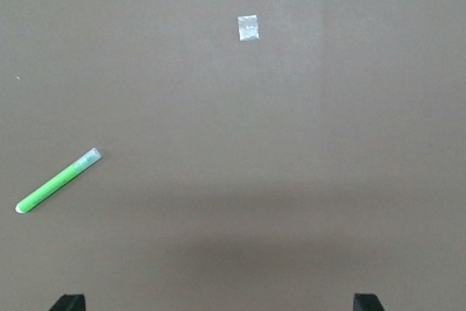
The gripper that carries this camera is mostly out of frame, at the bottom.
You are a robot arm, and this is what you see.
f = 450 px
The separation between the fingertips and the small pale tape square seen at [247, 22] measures 45 centimetres.
